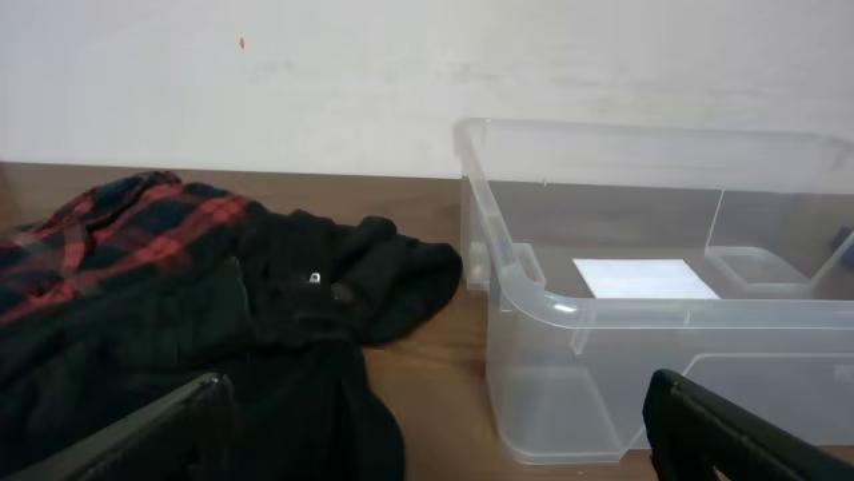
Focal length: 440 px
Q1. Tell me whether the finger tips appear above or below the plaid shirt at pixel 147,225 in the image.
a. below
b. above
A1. a

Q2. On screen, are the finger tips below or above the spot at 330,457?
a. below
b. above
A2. b

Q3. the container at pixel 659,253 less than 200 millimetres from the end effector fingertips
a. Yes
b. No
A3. b

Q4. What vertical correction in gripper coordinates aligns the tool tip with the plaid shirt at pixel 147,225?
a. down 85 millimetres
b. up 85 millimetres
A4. a

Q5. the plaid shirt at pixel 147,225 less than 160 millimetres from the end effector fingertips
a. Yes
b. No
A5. b

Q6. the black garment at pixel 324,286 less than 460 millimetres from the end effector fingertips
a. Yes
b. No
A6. a

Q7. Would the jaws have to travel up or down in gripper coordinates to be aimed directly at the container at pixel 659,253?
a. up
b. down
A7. b

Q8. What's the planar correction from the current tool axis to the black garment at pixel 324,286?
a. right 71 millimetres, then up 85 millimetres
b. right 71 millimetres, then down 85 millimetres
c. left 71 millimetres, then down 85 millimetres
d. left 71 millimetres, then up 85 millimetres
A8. c

